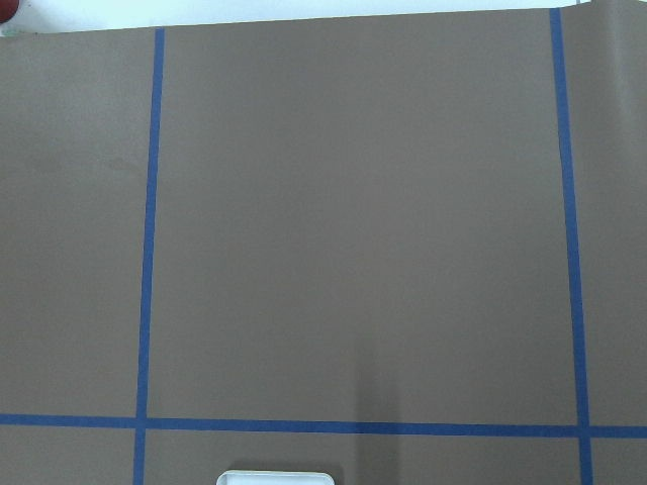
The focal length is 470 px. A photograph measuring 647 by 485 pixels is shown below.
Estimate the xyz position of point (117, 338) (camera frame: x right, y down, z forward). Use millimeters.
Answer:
(-199, 91, 455)

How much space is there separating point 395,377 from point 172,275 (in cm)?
23.3

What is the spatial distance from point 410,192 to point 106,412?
35.7 cm

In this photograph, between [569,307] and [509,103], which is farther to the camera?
[509,103]

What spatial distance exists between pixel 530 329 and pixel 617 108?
22.5 cm

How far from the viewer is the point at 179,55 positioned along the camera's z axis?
1.601 feet

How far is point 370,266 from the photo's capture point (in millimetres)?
443

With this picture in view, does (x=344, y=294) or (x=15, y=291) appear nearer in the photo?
(x=344, y=294)

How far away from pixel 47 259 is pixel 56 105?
0.16 meters

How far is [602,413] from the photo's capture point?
409 millimetres

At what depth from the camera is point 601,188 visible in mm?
434

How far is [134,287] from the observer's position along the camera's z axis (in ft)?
1.51

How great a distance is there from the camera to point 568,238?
0.43 meters

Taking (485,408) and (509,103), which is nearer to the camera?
(485,408)

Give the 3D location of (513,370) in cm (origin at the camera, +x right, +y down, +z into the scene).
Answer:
(16.9, 11.2, 42.0)

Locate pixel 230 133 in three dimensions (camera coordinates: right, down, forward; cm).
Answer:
(-9.3, -11.2, 47.2)

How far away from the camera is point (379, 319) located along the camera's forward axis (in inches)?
17.15

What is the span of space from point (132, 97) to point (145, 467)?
36.5 centimetres

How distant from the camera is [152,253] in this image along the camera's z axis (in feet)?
1.52

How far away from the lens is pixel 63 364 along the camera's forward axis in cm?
45.6

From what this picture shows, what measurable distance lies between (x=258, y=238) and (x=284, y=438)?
186mm
